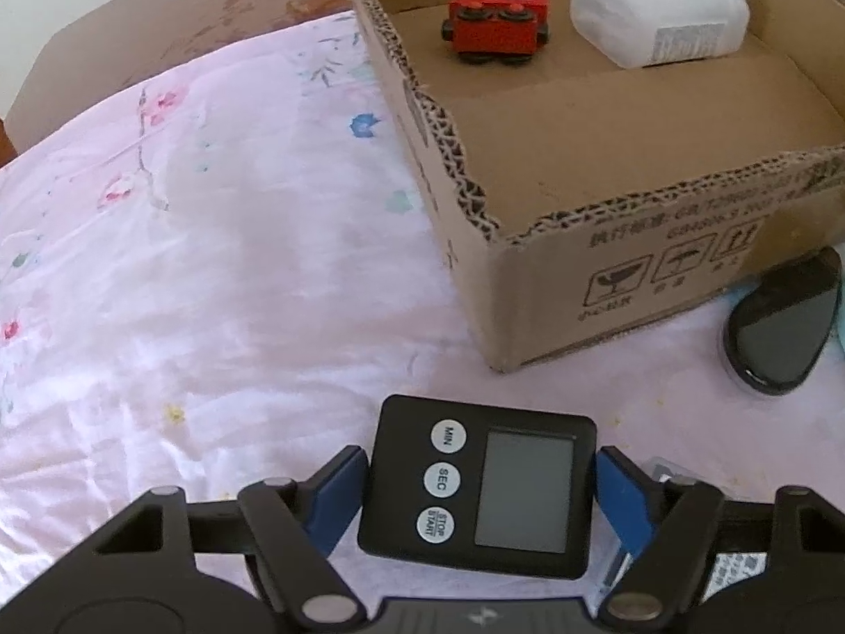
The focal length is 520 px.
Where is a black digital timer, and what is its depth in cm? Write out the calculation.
Pixel: (478, 485)
Endpoints: (367, 475), (592, 501)
Apparent span = sqrt((592 - 367)^2 + (501 - 475)^2) = 226 px
Real span: about 6.1 cm
Distance = focal length * real span / apparent span = 520 * 6.1 / 226 = 14.0 cm
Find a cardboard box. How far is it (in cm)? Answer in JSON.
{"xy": [697, 227], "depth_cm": 13.4}
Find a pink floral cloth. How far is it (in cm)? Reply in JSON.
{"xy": [175, 283], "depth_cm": 19.3}
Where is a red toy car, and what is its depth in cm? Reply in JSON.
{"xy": [499, 22], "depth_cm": 22.2}
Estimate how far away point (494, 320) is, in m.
0.144
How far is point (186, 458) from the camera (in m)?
0.160
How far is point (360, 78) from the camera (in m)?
0.258
